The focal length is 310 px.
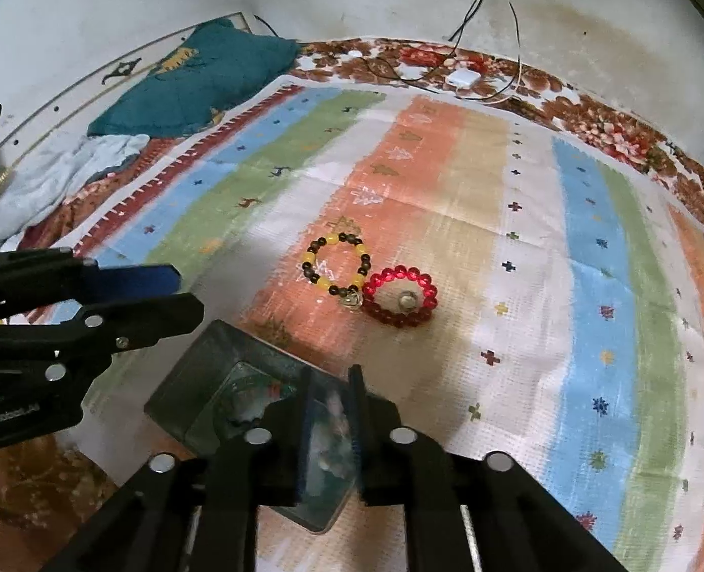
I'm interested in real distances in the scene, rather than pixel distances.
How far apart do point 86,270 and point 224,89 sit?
2.365ft

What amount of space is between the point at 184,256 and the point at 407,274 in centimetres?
26.4

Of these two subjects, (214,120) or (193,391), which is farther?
(214,120)

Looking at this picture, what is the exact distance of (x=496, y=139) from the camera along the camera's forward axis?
0.506m

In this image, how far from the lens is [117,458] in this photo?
18.9cm

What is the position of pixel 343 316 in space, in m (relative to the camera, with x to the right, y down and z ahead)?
(-0.008, 0.029, 0.289)

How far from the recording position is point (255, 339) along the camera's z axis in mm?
205

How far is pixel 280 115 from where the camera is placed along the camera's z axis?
59.1cm

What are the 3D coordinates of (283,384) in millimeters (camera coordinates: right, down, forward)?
(-55, 80, 240)

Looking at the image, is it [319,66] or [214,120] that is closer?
[214,120]

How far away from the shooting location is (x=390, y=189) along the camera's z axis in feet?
1.326

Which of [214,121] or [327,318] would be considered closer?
[327,318]

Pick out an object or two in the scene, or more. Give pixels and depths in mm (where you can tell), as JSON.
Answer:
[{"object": "cushion", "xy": [195, 83], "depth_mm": 586}, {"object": "box", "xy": [214, 378], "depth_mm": 229}, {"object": "ring", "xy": [406, 302]}, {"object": "yellow bracelet", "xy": [337, 265]}]

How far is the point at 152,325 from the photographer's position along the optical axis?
0.328ft

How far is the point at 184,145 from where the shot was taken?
54.5cm

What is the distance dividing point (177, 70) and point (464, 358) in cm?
97.6

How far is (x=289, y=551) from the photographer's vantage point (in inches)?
6.24

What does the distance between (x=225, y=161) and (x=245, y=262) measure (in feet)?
0.861
